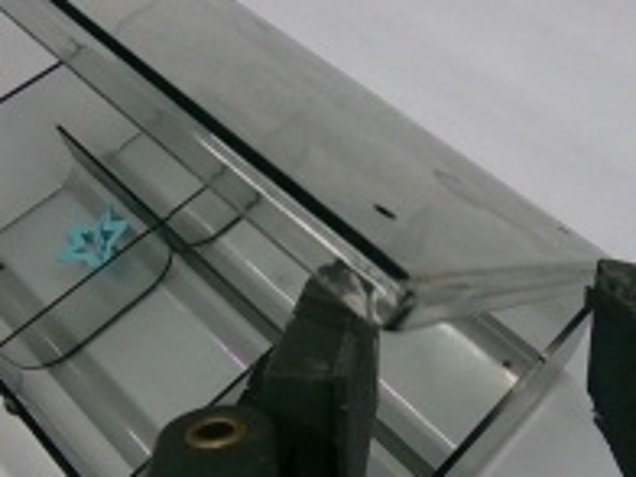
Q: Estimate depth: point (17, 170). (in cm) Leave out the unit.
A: 26.0
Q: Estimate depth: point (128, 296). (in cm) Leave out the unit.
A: 24.7
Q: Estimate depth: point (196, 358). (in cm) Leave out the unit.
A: 23.1
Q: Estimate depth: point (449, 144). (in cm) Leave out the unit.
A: 26.5
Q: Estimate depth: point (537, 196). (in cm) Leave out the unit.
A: 24.7
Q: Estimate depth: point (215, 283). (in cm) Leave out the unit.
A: 24.4
